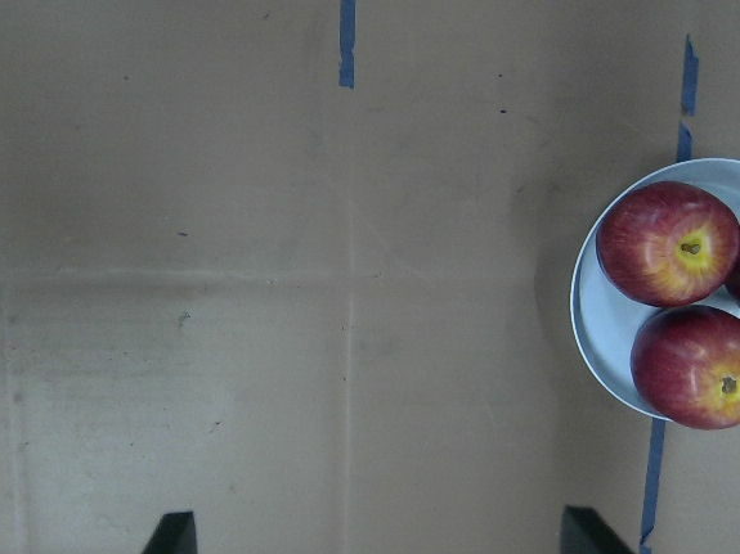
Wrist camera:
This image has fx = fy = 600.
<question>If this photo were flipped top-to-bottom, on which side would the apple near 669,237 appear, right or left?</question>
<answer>right</answer>
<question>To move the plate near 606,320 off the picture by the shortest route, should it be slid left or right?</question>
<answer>right</answer>
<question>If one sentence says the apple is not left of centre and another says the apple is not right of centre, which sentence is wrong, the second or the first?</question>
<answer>the second</answer>
